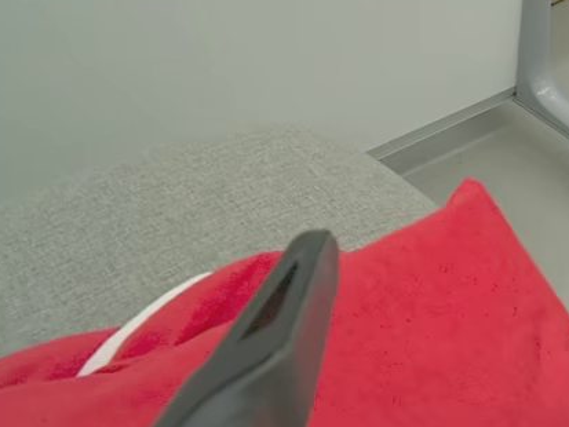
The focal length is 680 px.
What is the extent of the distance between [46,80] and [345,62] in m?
0.289

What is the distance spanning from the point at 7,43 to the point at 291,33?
245 mm

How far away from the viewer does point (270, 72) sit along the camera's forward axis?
0.696 metres

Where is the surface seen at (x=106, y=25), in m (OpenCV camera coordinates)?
(-0.142, -0.155, 0.598)

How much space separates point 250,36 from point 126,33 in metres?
0.113

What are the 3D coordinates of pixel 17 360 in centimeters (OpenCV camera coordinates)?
(-8.0, 4.5, 23.4)

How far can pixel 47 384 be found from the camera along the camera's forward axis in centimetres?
21.1

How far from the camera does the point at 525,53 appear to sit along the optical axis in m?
0.854

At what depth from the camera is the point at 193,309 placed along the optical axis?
23.3cm

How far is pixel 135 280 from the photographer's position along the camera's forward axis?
0.306 metres

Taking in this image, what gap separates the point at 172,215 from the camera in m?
0.342

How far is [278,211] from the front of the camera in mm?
334

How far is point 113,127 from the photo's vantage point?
65.2cm

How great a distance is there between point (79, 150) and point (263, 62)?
0.185 metres

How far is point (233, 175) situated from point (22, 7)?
0.959 ft

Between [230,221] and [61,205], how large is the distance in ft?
0.290

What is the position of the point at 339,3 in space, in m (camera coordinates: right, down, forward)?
(0.055, -0.213, 0.688)

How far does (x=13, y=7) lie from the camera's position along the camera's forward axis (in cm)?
55.9
